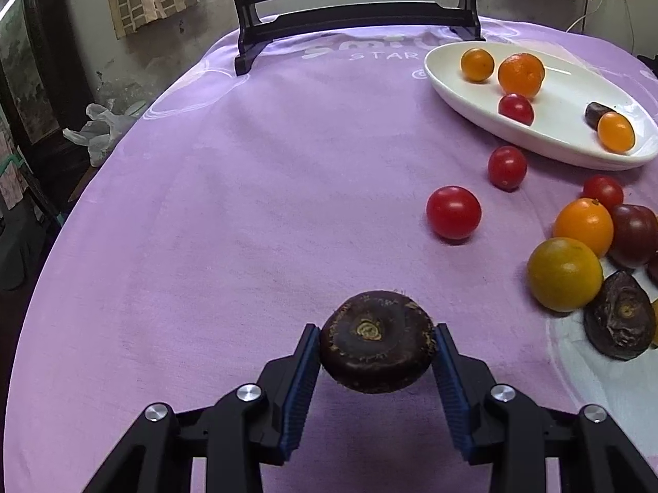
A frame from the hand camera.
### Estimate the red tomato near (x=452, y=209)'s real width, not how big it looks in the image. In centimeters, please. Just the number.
3

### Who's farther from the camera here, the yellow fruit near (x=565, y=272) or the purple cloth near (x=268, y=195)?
purple cloth

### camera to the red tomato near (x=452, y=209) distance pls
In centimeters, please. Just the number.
16

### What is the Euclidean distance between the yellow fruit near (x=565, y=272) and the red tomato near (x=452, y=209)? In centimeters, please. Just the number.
7

